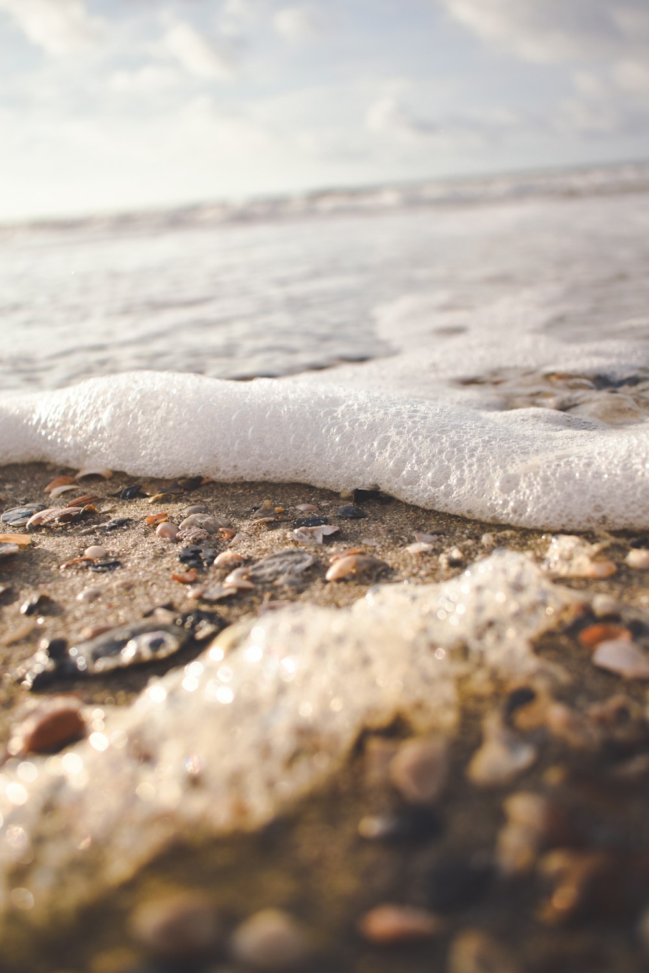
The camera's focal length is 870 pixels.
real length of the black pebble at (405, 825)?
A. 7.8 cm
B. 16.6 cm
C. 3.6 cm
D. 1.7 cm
D.
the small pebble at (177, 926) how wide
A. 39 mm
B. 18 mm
B.
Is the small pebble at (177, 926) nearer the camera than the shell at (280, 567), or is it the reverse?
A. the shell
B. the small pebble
B.
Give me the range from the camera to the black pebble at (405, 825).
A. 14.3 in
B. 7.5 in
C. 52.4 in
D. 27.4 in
B.
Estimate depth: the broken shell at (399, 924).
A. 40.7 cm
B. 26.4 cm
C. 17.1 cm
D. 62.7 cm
C.
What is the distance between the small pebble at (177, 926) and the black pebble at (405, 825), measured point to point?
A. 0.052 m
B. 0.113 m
A.
